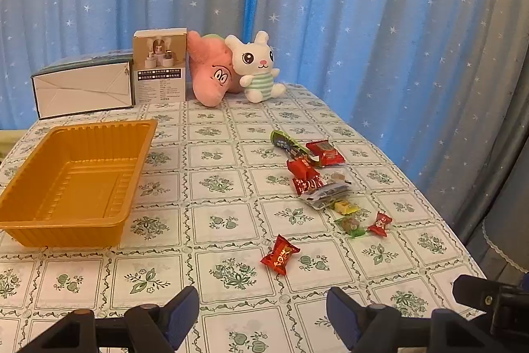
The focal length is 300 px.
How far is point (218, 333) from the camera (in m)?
0.290
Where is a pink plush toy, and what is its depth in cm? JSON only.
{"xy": [213, 74], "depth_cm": 69.7}
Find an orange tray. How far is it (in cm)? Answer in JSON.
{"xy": [69, 195], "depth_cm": 41.7}
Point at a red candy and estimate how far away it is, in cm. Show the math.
Location: (276, 259)
Edge pixels: (272, 269), (289, 242)
Size in pixels = sqrt((289 - 272)^2 + (269 - 242)^2) = 32 px
Physical size: about 3.9 cm
Depth = focal length * physical size / size in pixels = 300 * 3.9 / 32 = 36.6 cm
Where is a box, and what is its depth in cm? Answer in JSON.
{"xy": [159, 50], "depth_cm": 62.1}
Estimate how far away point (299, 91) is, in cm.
87.9
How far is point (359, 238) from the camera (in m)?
0.417
